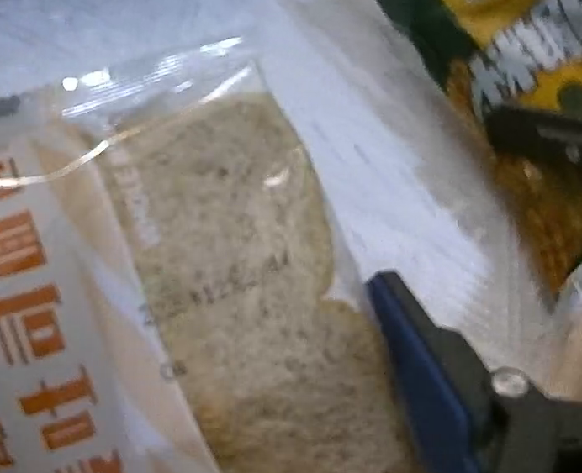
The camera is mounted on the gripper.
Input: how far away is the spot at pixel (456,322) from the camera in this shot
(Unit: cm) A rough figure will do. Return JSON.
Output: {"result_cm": 16}
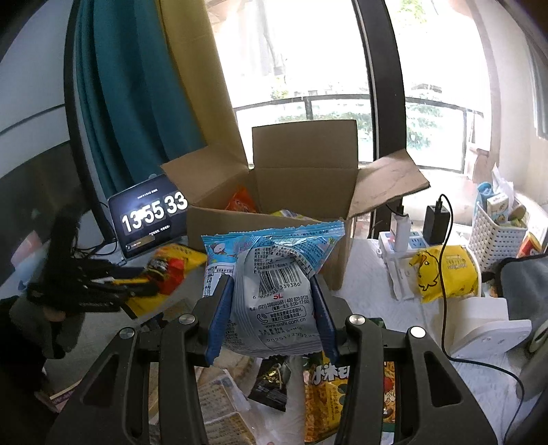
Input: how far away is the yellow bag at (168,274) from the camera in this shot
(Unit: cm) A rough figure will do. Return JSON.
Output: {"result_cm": 26}
